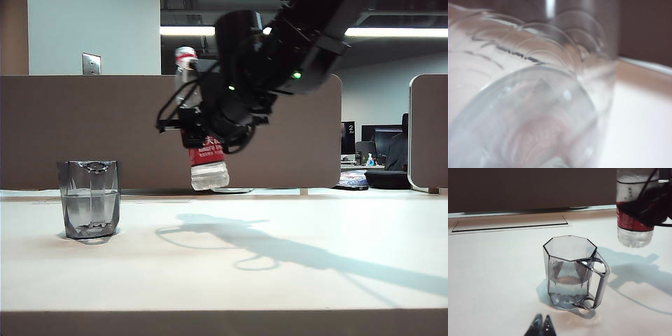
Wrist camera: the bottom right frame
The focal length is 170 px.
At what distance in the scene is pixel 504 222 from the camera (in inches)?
25.37

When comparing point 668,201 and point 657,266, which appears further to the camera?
point 657,266

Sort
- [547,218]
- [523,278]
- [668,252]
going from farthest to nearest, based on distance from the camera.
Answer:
[547,218] → [668,252] → [523,278]

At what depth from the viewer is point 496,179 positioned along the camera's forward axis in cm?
63.1

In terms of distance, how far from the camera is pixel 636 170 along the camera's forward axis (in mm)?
279

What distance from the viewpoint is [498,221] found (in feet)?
2.164

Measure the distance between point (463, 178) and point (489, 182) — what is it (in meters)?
0.087

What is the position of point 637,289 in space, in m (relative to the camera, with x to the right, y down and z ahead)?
(0.152, 0.073, 0.343)

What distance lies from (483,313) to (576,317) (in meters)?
0.155

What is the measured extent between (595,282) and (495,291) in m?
0.198

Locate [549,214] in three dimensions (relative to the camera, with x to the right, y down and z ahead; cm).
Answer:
(-4.4, -15.7, 72.8)

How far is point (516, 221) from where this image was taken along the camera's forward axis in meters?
0.664

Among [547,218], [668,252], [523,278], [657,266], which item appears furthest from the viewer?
[547,218]

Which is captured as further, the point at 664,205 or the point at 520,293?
the point at 520,293

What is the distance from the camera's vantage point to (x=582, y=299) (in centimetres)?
29.0

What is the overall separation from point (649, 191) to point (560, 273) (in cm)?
19.5

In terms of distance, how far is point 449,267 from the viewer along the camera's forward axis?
0.405 meters

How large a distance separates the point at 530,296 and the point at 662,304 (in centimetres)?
23.8

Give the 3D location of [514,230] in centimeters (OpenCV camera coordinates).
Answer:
(-15.5, -7.3, 58.9)

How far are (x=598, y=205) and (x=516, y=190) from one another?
0.348m

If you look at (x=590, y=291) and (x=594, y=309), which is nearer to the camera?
(x=594, y=309)

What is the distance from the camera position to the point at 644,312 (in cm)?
29.3

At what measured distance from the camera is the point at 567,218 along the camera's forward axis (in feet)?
2.257
